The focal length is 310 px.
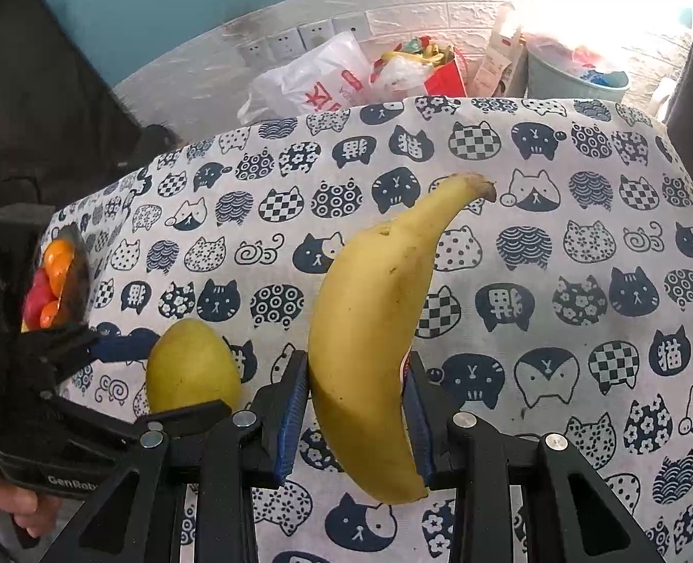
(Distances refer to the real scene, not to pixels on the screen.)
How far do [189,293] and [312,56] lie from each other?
0.617 metres

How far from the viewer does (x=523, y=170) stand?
203 mm

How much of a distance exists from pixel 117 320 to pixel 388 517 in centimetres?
27.6

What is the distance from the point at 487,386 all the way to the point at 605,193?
18.0 centimetres

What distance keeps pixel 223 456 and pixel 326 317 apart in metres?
0.056

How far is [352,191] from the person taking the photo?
0.241 metres

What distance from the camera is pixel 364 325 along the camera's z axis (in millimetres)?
97

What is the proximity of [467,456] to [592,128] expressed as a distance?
0.277m

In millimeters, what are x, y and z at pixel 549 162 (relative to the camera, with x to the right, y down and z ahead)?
(158, -93, 195)

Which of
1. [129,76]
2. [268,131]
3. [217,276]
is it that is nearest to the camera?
[217,276]

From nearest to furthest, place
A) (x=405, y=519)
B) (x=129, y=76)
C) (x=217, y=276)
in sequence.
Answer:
(x=405, y=519) < (x=217, y=276) < (x=129, y=76)

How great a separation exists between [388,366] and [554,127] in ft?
0.775

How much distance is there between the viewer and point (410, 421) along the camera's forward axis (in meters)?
0.091

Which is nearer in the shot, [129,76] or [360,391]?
[360,391]

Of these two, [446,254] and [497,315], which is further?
[446,254]

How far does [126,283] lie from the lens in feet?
0.833

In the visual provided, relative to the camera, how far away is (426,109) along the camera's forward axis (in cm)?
23.3

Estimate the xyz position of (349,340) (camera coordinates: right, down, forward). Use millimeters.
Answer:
(1, 19, 98)

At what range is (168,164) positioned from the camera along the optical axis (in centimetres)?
31.2

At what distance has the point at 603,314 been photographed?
0.152 meters

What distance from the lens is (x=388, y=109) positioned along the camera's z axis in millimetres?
243

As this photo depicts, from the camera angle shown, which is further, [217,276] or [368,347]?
[217,276]

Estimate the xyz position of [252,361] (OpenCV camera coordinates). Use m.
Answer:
(-0.065, 0.055, 0.206)
